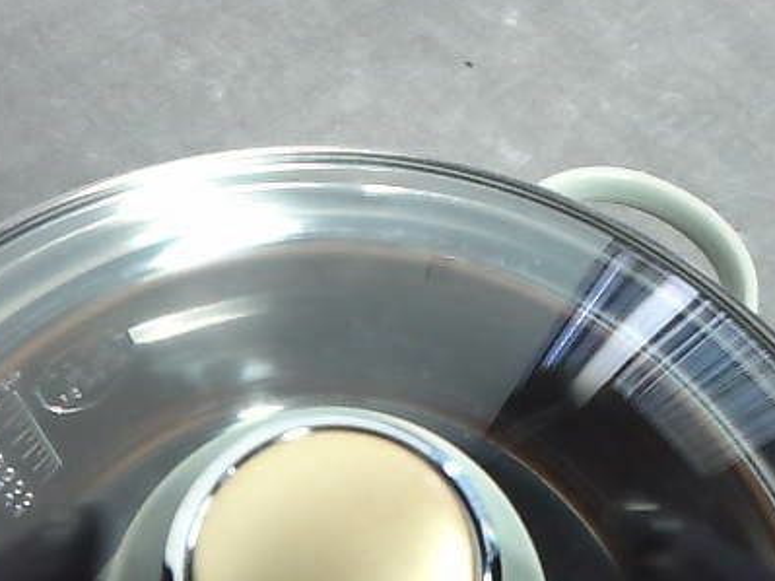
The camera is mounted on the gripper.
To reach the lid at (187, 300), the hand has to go left.
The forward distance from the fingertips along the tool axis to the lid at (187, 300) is 3.8 in.
